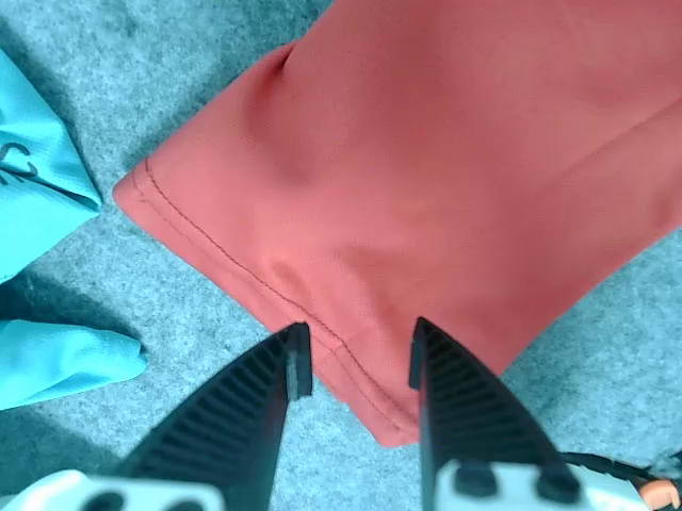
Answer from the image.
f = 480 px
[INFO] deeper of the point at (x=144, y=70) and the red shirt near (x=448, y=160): The red shirt near (x=448, y=160).
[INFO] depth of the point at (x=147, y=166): 0.168 m.
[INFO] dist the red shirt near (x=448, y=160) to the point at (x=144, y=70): 0.108 m.
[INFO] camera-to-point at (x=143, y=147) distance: 0.168 m.
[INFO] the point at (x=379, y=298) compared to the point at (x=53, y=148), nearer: The point at (x=53, y=148).
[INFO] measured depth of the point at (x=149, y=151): 0.169 m.
